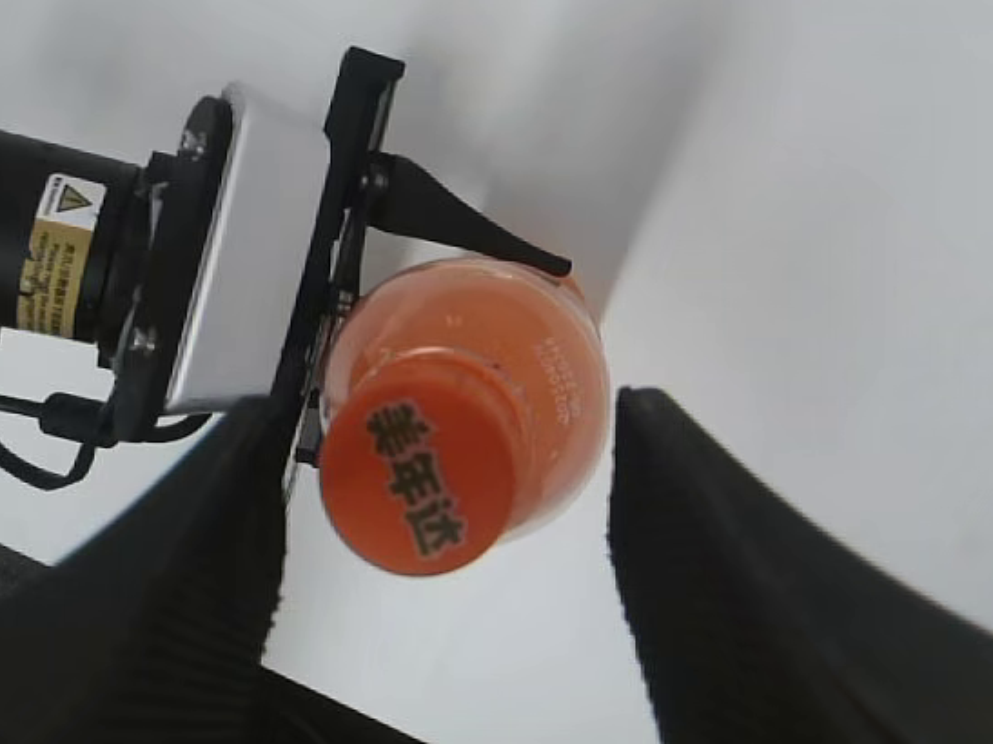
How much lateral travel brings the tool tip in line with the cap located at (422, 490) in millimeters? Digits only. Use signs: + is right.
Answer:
-4
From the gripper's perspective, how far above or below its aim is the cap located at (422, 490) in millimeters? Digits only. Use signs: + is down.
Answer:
+6
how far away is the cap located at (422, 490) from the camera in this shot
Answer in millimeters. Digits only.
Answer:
125
